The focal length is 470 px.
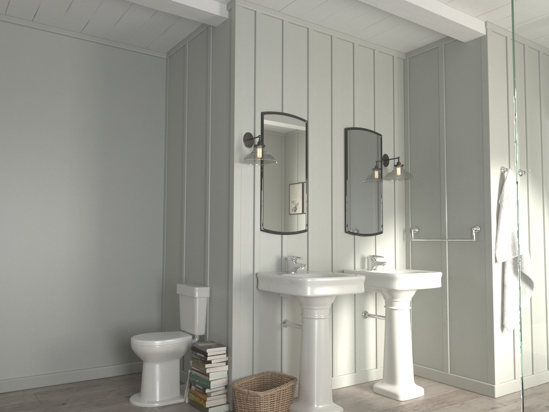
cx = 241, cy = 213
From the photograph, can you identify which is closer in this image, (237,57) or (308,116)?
(237,57)

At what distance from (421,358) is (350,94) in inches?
88.9

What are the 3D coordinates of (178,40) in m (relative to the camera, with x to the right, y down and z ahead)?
(-0.52, -1.44, 3.96)

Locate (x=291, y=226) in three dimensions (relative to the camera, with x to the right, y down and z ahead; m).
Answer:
(0.37, 0.09, 3.42)

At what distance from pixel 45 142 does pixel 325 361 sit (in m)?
2.61

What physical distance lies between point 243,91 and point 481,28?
189 cm

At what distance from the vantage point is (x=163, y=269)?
13.5 feet

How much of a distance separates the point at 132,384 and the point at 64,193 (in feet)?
5.18

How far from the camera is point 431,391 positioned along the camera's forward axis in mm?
3560

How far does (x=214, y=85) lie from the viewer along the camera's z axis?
348cm

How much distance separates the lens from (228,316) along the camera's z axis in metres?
3.17

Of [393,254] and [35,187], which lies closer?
[35,187]

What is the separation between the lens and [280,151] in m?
3.40

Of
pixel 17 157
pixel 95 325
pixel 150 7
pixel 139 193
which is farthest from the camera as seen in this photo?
pixel 139 193

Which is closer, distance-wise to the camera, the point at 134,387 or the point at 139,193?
the point at 134,387

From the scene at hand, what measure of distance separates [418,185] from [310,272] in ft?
4.56

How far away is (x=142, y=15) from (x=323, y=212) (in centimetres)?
200

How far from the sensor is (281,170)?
339 centimetres

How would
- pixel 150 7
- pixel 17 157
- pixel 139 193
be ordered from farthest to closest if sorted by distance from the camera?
1. pixel 139 193
2. pixel 17 157
3. pixel 150 7

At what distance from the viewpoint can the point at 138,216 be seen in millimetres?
4043

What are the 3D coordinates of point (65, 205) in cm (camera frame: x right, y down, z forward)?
(-138, -6, 372)

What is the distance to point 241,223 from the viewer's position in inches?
126

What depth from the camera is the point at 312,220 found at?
11.6 ft
